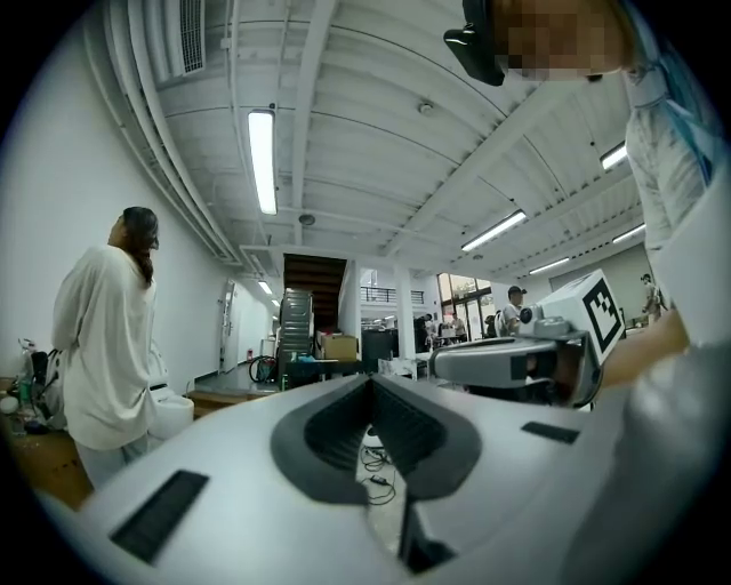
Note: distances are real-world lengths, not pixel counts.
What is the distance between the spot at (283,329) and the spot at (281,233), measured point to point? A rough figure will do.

1.7 metres

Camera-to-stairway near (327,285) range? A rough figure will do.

4.1 metres

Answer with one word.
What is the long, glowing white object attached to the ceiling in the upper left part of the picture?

Light

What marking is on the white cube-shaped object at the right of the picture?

It has a black-and-white square marker pattern on it.

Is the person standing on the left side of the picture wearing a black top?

No, that person is wearing a white or cream top.

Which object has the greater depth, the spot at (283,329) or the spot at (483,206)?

the spot at (283,329)

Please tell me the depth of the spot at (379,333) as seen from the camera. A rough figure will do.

3.4 metres

